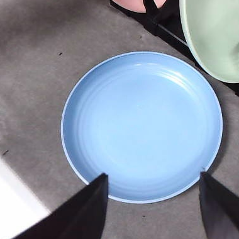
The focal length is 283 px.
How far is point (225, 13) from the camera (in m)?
0.353
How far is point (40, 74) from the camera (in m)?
0.412
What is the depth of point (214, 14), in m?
0.343
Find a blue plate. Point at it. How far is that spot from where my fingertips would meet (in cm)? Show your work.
Where the fingertips would meet: pixel (154, 182), depth ≈ 12.3 cm
Blue plate: pixel (141, 127), depth ≈ 37.0 cm
Forward = object depth - fingertip depth = 37.0 - 12.3 = 24.7 cm
Right of the fingertips ≈ -1.5 cm
Down from the fingertips ≈ -1.2 cm
Distance = sqrt(forward^2 + right^2 + down^2) = sqrt(24.7^2 + (-1.5)^2 + (-1.2)^2) = 24.8 cm
